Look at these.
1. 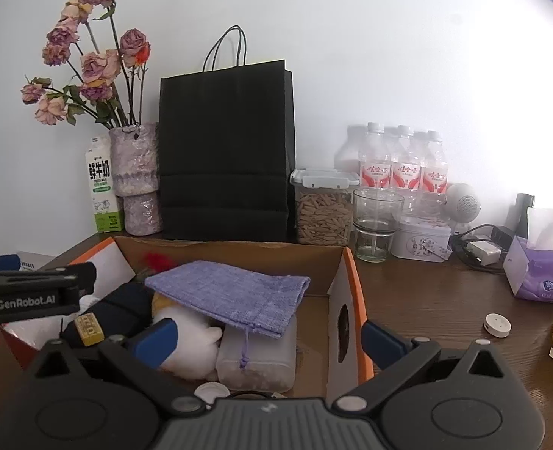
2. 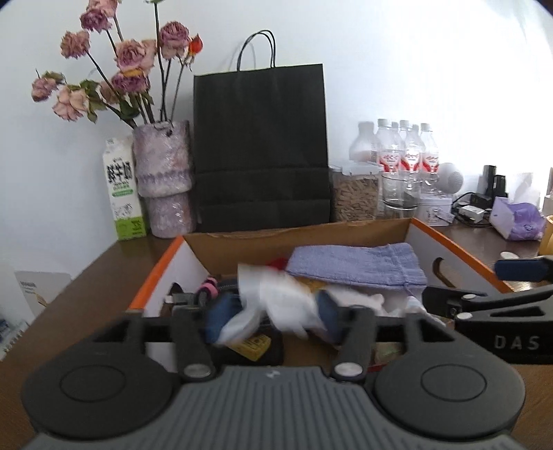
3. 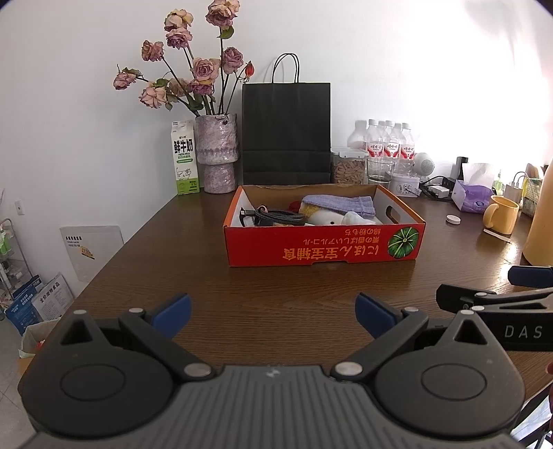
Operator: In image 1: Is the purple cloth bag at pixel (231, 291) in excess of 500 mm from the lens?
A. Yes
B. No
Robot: B. No
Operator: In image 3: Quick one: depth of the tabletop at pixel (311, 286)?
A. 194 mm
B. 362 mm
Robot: B. 362 mm
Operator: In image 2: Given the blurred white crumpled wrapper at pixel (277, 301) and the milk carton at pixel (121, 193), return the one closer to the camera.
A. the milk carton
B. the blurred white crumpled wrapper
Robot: B. the blurred white crumpled wrapper
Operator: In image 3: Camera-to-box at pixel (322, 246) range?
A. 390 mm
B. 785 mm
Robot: A. 390 mm
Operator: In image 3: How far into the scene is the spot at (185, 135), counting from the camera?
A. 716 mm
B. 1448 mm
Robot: A. 716 mm
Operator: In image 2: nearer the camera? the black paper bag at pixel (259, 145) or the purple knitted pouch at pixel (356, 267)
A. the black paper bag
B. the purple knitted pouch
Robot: B. the purple knitted pouch
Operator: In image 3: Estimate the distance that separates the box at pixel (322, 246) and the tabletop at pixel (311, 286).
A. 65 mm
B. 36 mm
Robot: A. 65 mm
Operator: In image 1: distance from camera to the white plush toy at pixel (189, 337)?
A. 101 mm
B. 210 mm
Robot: B. 210 mm
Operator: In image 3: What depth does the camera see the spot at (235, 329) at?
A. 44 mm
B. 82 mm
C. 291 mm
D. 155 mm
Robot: C. 291 mm
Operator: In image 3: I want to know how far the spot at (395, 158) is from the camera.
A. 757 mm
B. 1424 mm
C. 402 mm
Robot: A. 757 mm
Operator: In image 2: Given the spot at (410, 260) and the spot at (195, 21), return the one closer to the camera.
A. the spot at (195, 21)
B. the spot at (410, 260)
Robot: B. the spot at (410, 260)
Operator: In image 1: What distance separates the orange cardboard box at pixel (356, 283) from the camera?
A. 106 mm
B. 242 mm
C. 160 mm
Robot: B. 242 mm
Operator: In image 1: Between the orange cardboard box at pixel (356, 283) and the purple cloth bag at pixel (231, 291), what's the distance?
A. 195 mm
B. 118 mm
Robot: B. 118 mm
